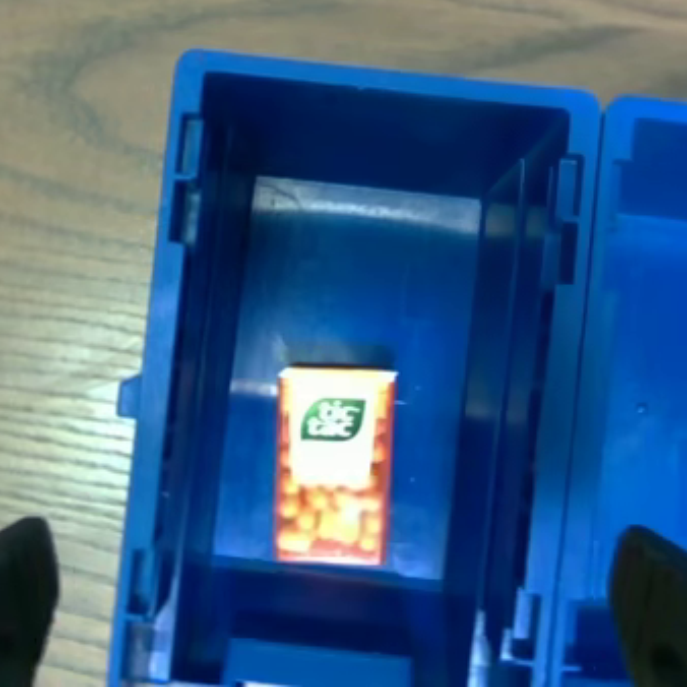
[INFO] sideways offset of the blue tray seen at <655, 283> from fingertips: 10.5cm to the right
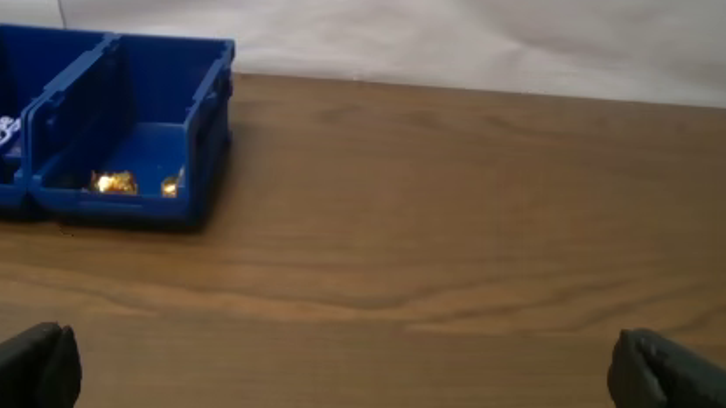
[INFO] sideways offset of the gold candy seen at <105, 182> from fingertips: 16.8cm to the left
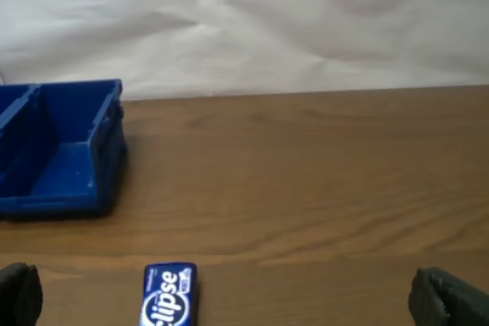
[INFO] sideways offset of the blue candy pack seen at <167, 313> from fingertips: 4.3cm to the left
